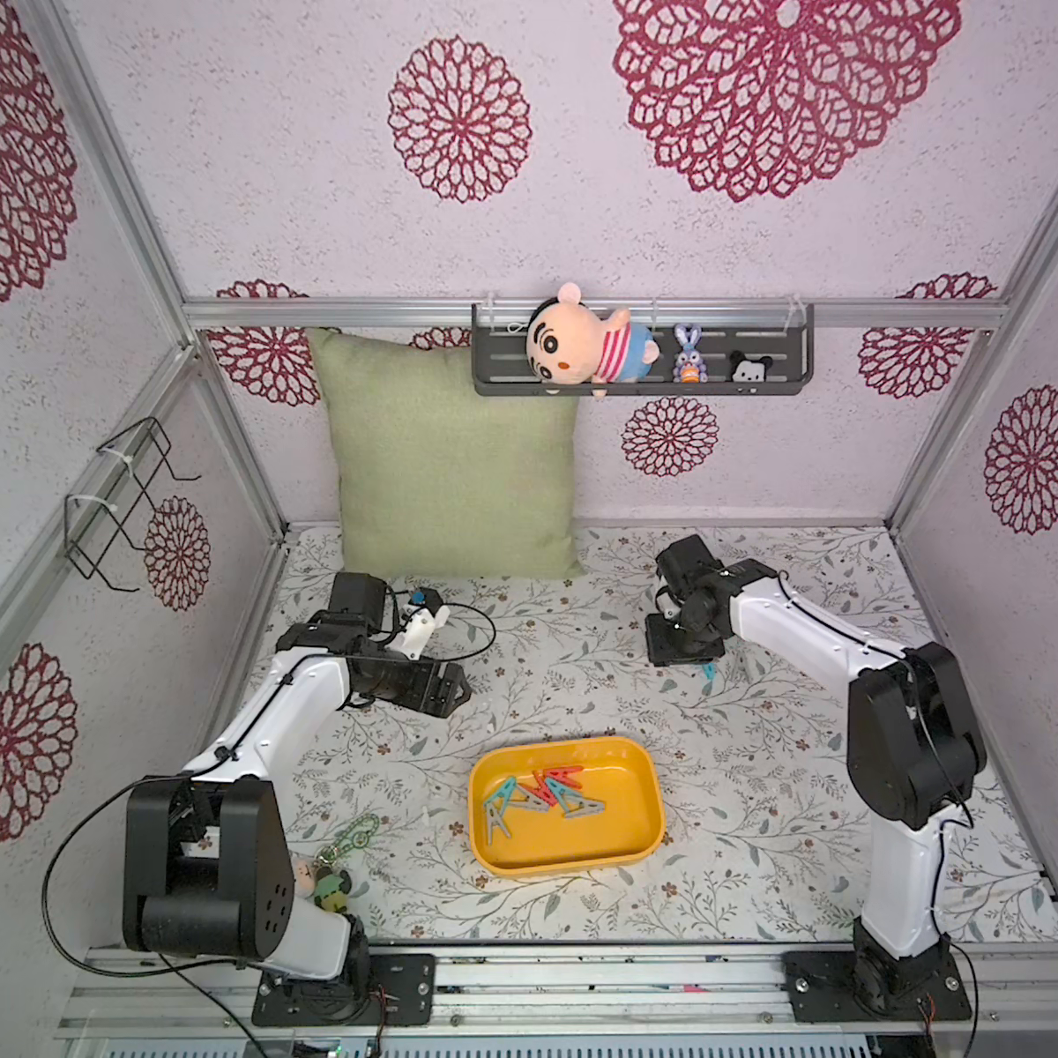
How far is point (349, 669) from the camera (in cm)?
63.1
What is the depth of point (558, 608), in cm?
112.1
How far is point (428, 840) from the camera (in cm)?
86.8
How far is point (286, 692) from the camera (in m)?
0.553
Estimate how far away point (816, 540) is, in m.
1.224
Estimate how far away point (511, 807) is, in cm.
89.0
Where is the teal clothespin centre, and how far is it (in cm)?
(558, 790), 90.1 cm
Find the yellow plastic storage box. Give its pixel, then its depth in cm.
(579, 802), 89.2 cm
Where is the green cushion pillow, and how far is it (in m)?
(455, 458), 0.997 m
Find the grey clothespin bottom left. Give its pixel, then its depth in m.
(493, 817), 0.874 m
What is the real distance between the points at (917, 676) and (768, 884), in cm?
41.1
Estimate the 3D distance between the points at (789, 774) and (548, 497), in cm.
54.4
